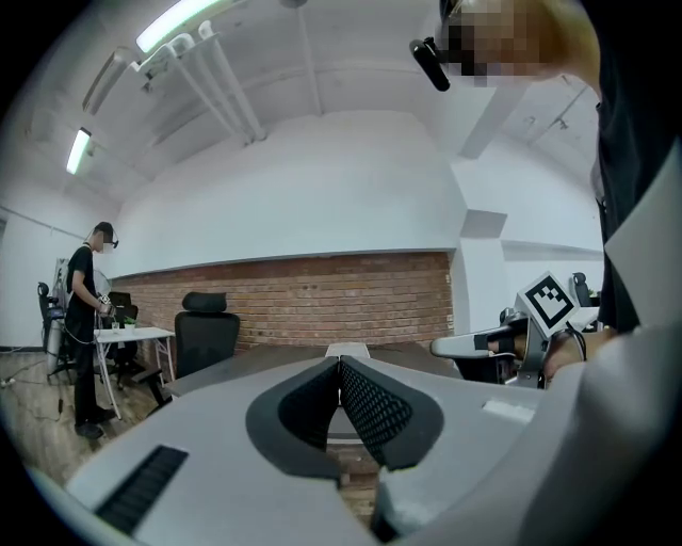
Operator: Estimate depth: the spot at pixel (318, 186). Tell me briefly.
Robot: 122.2 cm from the camera.
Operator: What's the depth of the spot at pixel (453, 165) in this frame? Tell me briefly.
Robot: Looks like 93.4 cm.
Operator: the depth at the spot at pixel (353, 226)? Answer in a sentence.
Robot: It's about 114.1 cm away.
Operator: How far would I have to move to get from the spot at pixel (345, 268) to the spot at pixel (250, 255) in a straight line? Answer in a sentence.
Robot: I'd say 76.5 cm.
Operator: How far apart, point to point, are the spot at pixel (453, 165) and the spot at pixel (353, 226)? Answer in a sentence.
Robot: The distance is about 92.7 cm.
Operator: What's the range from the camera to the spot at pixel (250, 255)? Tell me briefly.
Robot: Looks like 118.6 cm.
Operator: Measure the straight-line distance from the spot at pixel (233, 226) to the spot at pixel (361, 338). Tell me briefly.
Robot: roughly 142.7 cm
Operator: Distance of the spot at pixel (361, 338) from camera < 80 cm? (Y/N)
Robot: N
